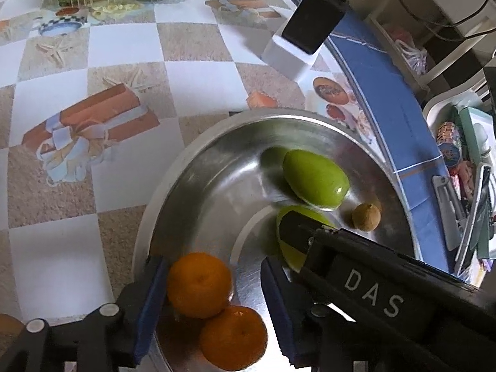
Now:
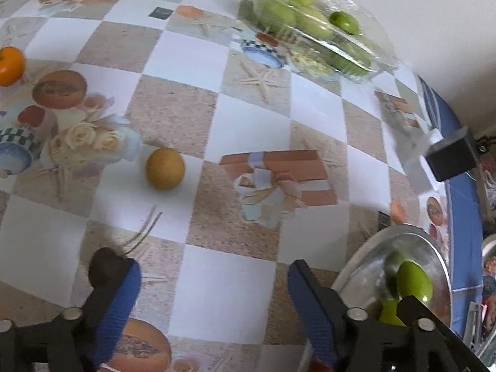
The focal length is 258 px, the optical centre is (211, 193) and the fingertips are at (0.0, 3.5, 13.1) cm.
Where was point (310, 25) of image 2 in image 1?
out of view
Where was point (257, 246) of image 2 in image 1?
[70, 204]
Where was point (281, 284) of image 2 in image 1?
[111, 235]
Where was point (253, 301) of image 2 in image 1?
[86, 263]
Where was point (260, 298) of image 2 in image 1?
[92, 258]
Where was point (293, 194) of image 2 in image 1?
[98, 137]
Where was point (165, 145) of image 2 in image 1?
out of view
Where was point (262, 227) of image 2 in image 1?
[70, 183]
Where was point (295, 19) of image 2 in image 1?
out of view
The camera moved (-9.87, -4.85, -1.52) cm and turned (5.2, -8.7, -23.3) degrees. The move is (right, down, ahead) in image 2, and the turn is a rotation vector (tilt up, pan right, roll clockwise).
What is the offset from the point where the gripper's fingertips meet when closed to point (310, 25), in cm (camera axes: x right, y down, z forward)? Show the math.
Match in image 1: out of view, so can't triangulate
Depth by eye ≈ 21.3 cm
Right of the camera ≈ 10.4 cm
Down from the camera ≈ -17.7 cm
From the fingertips = (right, down, depth) - fingertips = (10.4, -17.7, 21.3) - (0.0, 3.5, 13.1) = (10.4, -21.2, 8.2) cm
Would closing now pinch that exact spot? no
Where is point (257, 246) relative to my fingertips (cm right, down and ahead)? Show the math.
Match in image 1: (70, 204)
Lens distortion: too large to triangulate
Depth by eye ≈ 17.7 cm
Right of the camera = (x - centre x) × depth / focal length = (257 - 211) × 17.7 / 258 = 3.2 cm
Down from the camera = (y - centre y) × depth / focal length = (246 - 193) × 17.7 / 258 = 3.6 cm
From the fingertips = (right, down, depth) - fingertips = (3.2, 3.6, 17.7) - (0.0, 3.5, 13.1) = (3.2, 0.1, 4.6) cm
Would closing now pinch that exact spot? no
